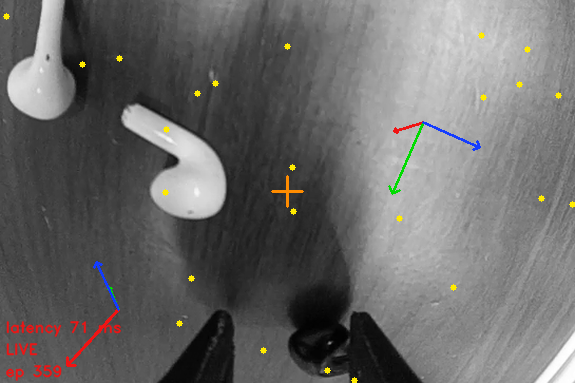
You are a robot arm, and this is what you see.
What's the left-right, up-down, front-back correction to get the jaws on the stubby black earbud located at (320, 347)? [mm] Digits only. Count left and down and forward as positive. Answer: -8, 4, -4
